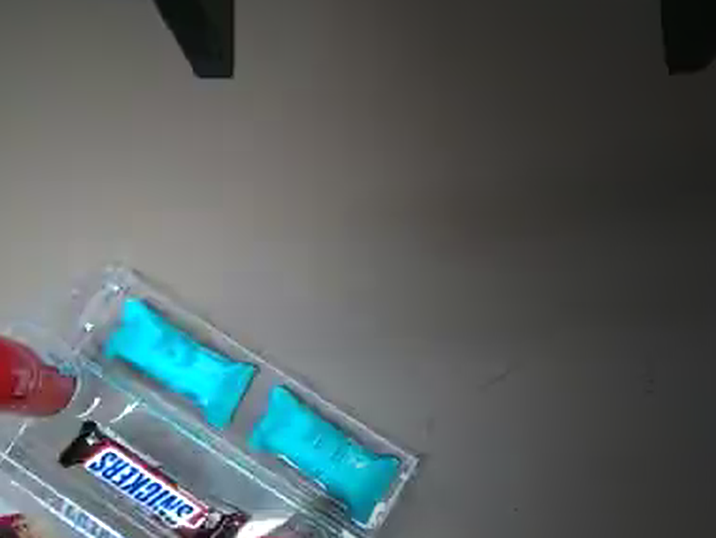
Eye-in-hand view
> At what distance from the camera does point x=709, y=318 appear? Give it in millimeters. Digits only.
628
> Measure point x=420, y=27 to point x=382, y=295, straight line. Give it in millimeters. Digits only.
263
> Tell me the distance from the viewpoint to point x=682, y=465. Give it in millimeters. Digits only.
598
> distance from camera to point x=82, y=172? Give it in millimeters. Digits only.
695
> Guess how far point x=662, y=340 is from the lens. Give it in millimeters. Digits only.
625
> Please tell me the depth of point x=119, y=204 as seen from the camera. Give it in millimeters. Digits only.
685
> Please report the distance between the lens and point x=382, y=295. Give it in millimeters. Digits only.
651
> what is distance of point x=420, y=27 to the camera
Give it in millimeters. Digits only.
712
